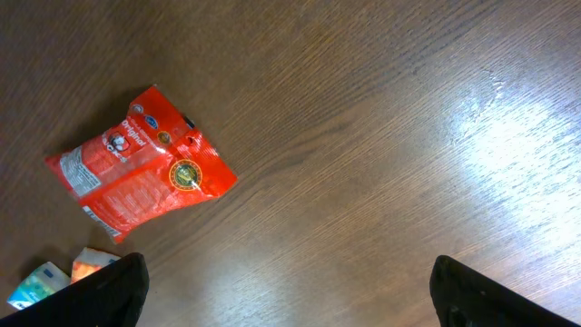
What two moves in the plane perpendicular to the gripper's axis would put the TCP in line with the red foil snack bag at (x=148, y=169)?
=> Shift 12.2 cm to the left and 4.0 cm down.
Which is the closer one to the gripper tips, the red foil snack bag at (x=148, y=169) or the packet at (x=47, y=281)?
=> That's the red foil snack bag.
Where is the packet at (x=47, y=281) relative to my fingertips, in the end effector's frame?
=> The hand-frame displacement from the fingertips to the packet at (x=47, y=281) is 28.9 cm to the left, 20.3 cm down and 18.5 cm forward.
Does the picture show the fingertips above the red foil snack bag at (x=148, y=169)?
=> No.
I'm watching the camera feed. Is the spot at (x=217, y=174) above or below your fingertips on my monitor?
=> The spot at (x=217, y=174) appears above the fingertips in the image.
